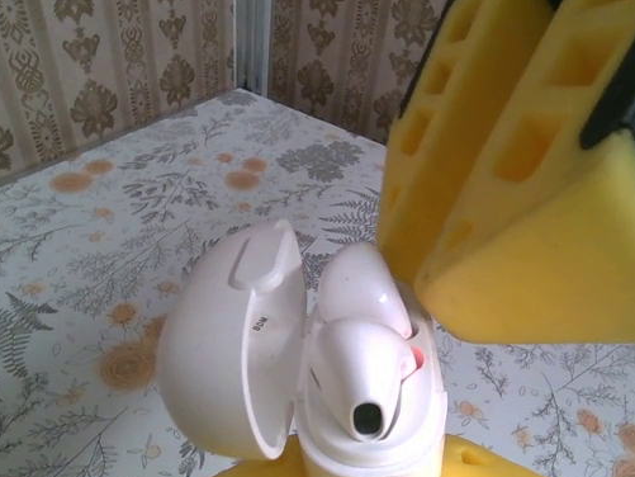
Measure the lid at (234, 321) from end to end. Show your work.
Real span: about 3.2 cm
Endpoints: (214, 451), (249, 228)
Apparent span = sqrt((249 - 214)^2 + (451 - 228)^2) = 226 px
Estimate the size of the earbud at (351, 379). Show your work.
Real span: about 1.3 cm
Endpoints: (335, 417), (377, 323)
Apparent span = sqrt((377 - 335)^2 + (417 - 323)^2) = 103 px
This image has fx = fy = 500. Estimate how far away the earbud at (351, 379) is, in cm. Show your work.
Distance = focal length * real span / apparent span = 500 * 1.3 / 103 = 6.3 cm
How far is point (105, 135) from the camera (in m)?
0.638
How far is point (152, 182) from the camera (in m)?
0.557
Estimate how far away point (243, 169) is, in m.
0.608
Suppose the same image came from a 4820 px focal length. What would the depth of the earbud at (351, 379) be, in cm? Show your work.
Distance = focal length * real span / apparent span = 4820 * 1.3 / 103 = 60.8 cm
